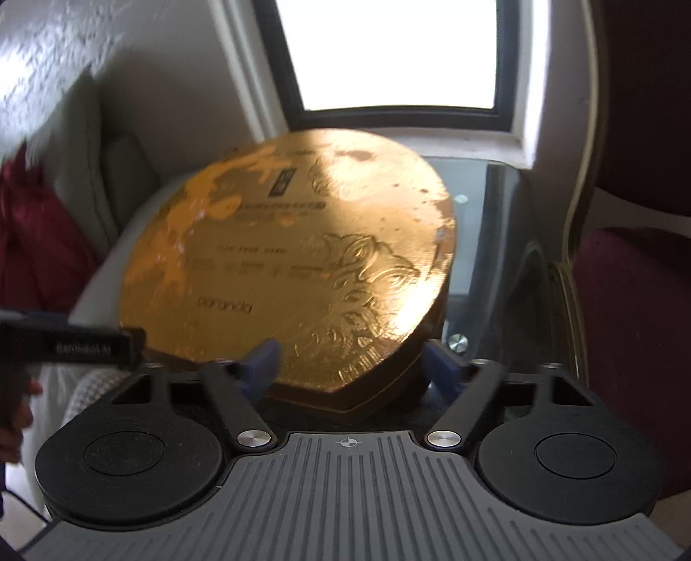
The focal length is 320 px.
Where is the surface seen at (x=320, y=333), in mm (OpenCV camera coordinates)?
(-23, 38, 222)

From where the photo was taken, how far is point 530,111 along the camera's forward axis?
0.433 metres

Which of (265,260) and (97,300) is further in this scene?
(97,300)

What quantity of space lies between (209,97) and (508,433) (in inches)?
25.76

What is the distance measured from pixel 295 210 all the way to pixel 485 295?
0.235 meters

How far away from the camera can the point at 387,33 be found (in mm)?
462

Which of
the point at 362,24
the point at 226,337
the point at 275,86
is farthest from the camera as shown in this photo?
the point at 275,86

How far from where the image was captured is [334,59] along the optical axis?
1.728ft

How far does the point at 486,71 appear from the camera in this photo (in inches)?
18.41

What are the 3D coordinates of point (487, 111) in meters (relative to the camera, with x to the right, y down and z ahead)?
(0.257, -0.323, 0.526)

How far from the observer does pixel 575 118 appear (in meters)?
0.341

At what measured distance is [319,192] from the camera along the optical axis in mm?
310

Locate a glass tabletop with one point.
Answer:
(487, 241)

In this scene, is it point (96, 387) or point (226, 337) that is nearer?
point (226, 337)

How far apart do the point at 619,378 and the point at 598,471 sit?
329 millimetres

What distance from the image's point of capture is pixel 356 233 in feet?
0.884

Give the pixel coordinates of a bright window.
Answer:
(388, 56)

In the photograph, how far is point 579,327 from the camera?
333 millimetres

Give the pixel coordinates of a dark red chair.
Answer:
[634, 258]

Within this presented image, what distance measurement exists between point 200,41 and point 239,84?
0.120 meters
